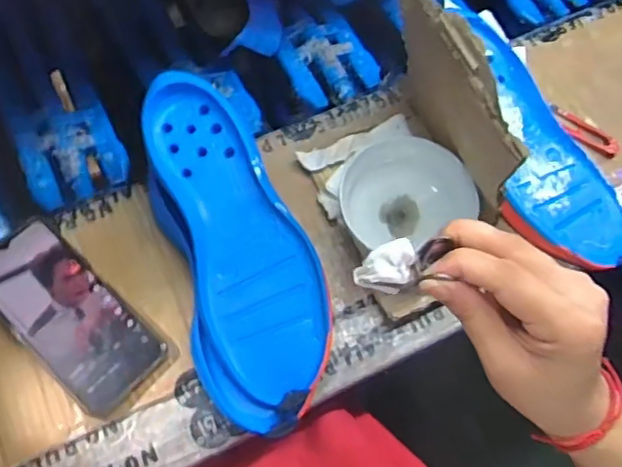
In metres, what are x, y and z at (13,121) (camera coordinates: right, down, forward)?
(-0.293, -0.110, 0.601)

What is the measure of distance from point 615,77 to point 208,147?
16.64 inches

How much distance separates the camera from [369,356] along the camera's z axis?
513 millimetres

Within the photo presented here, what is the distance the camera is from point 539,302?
29.8 centimetres

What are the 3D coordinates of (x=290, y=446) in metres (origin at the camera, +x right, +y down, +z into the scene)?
(-0.018, 0.181, 0.524)

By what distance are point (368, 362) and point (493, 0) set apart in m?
0.461

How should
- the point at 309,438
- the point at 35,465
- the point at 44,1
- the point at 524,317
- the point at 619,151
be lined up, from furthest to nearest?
the point at 44,1, the point at 619,151, the point at 309,438, the point at 35,465, the point at 524,317

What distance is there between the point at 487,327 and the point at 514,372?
2.8 centimetres

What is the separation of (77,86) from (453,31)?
1.325 ft

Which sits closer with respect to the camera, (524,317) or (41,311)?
(524,317)

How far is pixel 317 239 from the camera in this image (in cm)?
54.2

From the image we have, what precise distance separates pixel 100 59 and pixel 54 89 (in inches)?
2.34

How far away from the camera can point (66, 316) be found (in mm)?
485

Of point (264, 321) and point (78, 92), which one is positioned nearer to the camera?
point (264, 321)

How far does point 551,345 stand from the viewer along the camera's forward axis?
300 mm

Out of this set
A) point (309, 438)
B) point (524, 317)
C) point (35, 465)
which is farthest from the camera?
point (309, 438)

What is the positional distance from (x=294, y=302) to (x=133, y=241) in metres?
0.156

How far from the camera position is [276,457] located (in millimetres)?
522

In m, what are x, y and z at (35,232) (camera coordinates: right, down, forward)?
(-0.229, -0.001, 0.507)

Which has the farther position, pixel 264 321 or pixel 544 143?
pixel 544 143

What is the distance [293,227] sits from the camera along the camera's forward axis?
0.475m

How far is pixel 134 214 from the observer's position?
534 mm

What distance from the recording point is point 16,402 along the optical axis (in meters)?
0.472
